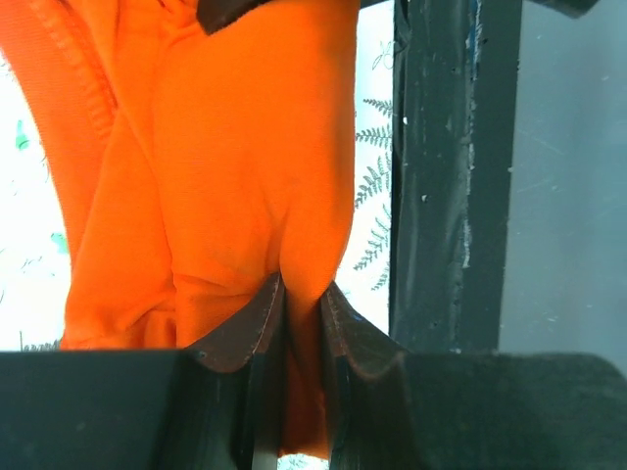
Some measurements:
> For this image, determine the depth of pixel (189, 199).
140 millimeters.
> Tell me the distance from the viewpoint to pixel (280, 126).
126 millimeters.
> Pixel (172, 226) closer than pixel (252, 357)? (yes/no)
No.
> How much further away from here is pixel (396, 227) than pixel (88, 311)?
98 millimeters.
